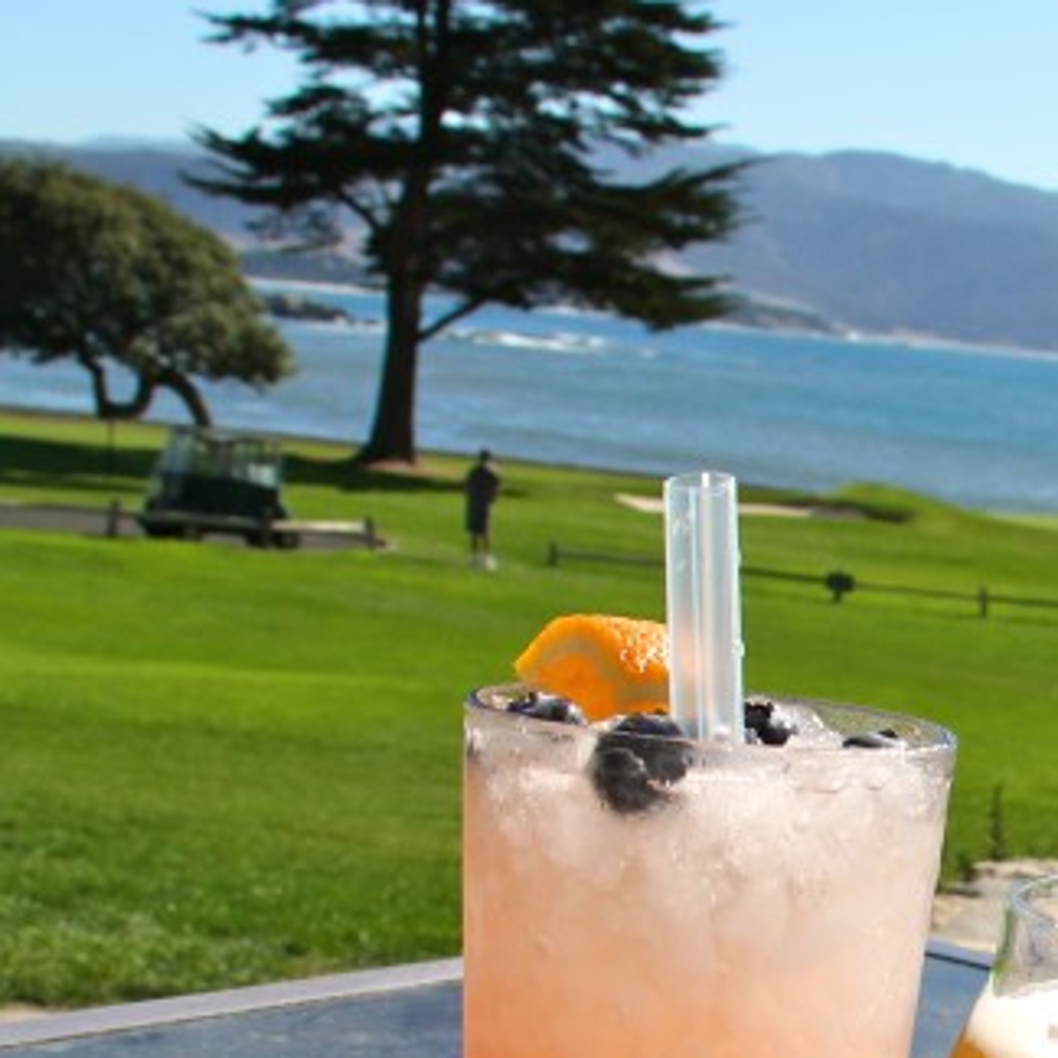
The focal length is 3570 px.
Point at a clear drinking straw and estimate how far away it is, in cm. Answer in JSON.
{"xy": [706, 609], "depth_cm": 55.2}
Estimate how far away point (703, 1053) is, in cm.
56.5
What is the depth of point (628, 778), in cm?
54.9
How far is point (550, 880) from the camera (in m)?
0.564
